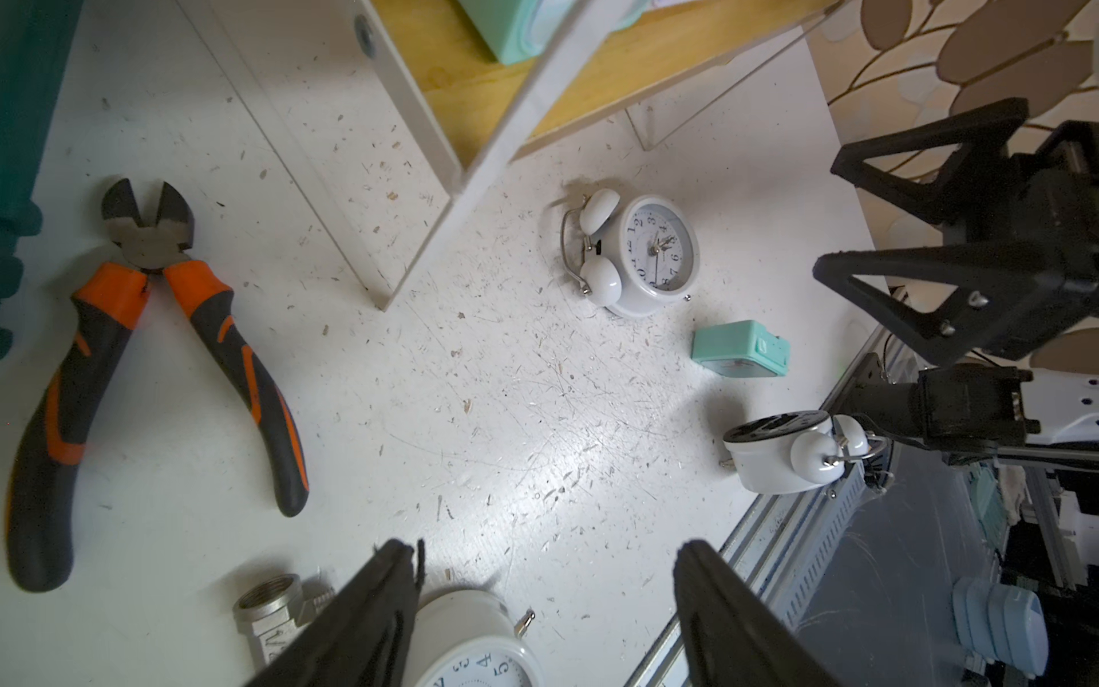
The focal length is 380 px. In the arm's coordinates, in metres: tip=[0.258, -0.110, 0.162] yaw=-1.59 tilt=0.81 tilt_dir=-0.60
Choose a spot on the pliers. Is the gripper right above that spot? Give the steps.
Pliers: at (112, 299)
Spot straight below the gripper: (418, 479)
Gap right in the image ≈ -0.131 m
Gap up in the image ≈ 0.078 m
Image right, in the arm's axes = (cos(yaw), sin(yaw)) = (cos(-1.59), sin(-1.59)) = (-0.019, -1.000)
Image up, in the arm's axes = (-sin(yaw), cos(yaw)) = (1.000, -0.019)
Move = gap right * image right + gap up * image up = -0.131 * (-0.019, -1.000) + 0.078 * (1.000, -0.019) = (0.080, 0.130) m
New position = tip + move = (0.258, -0.110) + (0.080, 0.130) = (0.338, 0.020) m
Length of the move = sqrt(0.080^2 + 0.130^2) = 0.153 m
Lined up (within 0.02 m)? 0.153 >= 0.02, so no
